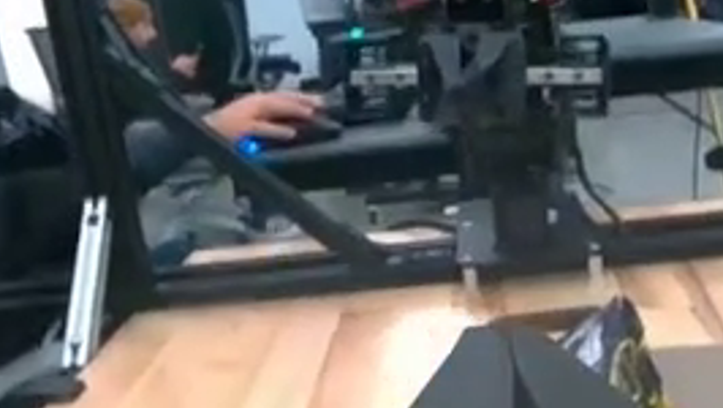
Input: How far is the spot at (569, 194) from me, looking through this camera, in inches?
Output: Looks like 31.0 in.
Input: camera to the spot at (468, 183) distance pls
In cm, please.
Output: Maybe 78.6 cm.
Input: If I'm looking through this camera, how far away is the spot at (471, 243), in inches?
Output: The depth is 31.2 in.
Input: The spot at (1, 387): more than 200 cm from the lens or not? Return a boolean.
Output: false
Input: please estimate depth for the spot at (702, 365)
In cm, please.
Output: 55.6 cm, roughly.
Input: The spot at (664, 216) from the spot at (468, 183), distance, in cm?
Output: Around 19.6 cm.
